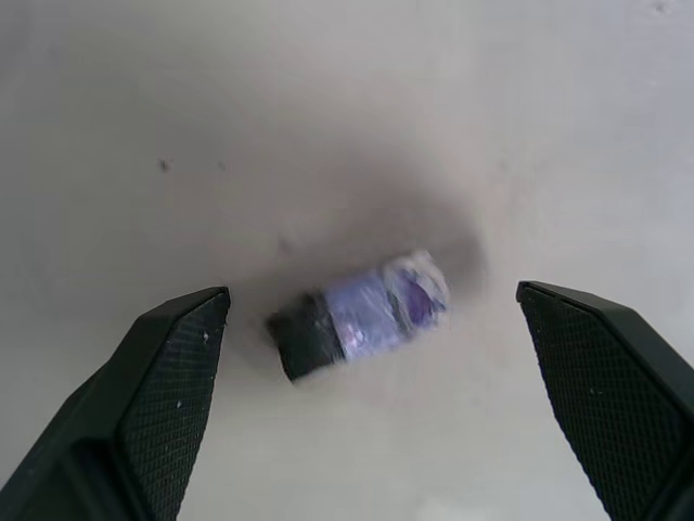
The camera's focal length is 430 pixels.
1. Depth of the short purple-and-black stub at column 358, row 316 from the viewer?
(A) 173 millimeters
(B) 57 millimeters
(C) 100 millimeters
C
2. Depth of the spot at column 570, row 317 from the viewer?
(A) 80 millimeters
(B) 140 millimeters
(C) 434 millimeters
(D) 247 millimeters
A
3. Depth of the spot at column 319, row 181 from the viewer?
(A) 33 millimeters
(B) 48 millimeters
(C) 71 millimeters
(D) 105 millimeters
D
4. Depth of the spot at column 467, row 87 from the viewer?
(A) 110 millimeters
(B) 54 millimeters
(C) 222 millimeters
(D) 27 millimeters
A
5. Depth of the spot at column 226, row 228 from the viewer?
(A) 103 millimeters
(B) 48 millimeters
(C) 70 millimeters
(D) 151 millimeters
A
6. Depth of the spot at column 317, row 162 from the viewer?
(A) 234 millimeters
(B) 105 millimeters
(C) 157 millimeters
B
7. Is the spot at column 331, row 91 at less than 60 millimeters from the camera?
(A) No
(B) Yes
A
